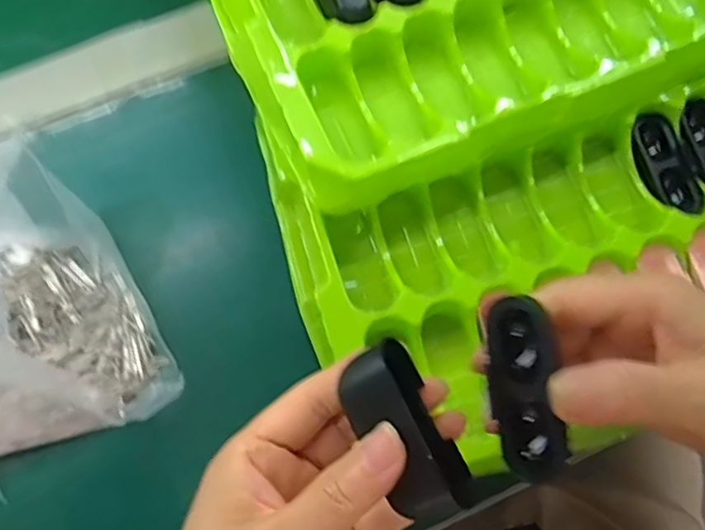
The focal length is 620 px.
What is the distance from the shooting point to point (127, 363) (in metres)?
0.328

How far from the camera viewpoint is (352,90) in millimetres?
338

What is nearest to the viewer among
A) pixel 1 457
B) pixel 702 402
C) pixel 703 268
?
pixel 702 402

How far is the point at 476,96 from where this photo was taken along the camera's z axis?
34.6 cm

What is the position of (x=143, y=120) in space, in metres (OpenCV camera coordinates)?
(-0.126, -0.087, 0.373)

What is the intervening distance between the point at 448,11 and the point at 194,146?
0.540ft

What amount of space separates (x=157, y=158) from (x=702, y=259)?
322 millimetres

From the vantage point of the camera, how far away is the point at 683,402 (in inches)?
8.12

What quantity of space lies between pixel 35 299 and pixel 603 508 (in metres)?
0.431

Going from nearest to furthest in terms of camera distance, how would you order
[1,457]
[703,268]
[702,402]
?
1. [702,402]
2. [1,457]
3. [703,268]

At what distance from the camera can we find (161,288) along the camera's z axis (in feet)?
1.118

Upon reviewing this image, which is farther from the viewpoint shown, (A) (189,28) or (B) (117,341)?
(A) (189,28)

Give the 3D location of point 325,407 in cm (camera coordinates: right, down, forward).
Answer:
(-1.0, 5.5, 23.9)

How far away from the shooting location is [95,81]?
376 millimetres

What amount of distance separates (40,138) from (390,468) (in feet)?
0.952

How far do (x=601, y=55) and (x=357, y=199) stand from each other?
0.172 metres

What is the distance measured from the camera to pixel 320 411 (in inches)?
9.40

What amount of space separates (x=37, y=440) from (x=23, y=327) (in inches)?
2.38

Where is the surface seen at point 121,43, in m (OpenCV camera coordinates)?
(-0.144, -0.138, 0.384)

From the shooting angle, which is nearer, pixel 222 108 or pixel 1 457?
pixel 1 457

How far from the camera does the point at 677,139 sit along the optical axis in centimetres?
36.2

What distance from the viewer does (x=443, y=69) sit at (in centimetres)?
34.7

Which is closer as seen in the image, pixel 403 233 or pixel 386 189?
pixel 386 189
